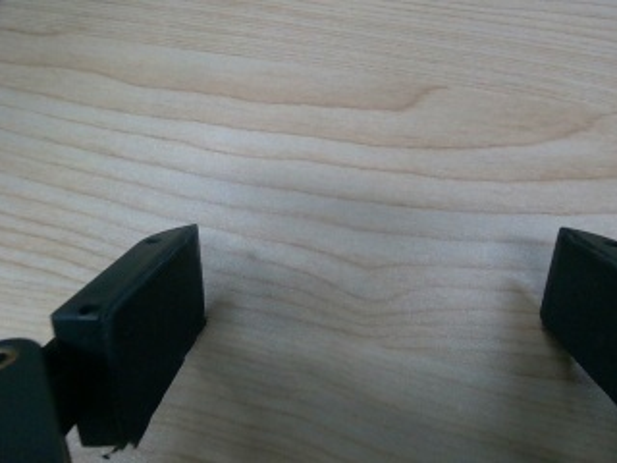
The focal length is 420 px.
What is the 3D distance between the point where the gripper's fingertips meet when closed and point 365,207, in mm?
13

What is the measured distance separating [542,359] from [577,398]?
0.40 inches

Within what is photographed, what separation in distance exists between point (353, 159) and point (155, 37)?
0.286ft

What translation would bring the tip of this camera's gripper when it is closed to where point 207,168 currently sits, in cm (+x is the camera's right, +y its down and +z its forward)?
(-4.4, -2.5, 1.1)

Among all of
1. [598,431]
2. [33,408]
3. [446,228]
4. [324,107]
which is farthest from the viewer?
[324,107]

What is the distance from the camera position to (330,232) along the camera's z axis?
111mm

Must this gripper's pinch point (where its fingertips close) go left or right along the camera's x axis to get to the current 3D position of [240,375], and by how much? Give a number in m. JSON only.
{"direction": "left", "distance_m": 0.030}

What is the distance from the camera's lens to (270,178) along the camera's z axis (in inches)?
4.72

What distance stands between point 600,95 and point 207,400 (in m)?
0.145

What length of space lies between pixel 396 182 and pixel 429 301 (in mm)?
35

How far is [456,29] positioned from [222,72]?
8.3 cm

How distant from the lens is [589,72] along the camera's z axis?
0.133m

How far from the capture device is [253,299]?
0.340ft

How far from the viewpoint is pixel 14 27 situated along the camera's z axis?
156 millimetres

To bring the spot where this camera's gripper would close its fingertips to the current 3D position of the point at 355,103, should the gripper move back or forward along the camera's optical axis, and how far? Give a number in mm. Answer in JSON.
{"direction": "forward", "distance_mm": 20}

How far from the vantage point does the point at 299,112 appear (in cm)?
13.1

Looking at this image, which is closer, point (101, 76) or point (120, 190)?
point (120, 190)

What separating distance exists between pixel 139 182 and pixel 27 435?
8.6 centimetres

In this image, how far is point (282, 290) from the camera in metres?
0.104

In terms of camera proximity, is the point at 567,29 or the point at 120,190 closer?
the point at 120,190

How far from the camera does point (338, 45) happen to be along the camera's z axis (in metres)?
0.144

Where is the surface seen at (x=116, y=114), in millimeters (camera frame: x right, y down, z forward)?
(-60, -37, 134)

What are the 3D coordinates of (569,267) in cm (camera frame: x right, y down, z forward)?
(5.1, 0.7, 7.9)

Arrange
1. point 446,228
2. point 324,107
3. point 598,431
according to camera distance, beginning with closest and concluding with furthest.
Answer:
point 598,431 → point 446,228 → point 324,107

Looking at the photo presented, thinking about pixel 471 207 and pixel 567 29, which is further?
pixel 567 29

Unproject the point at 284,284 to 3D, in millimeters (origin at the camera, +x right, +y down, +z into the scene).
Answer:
(-6, 13, 105)

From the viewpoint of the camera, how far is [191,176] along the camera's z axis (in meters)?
0.122
